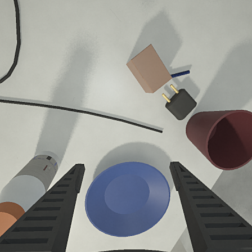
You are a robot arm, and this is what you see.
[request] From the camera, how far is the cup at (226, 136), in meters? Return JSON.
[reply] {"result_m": 0.267}
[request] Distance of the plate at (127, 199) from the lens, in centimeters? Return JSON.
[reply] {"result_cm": 29.2}
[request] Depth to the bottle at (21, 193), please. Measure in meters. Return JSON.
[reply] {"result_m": 0.160}
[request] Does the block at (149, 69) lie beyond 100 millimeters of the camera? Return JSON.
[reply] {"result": true}
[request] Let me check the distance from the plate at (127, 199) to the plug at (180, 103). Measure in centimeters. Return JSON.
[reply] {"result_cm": 19.5}
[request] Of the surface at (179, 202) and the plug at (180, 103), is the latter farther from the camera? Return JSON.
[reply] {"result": false}
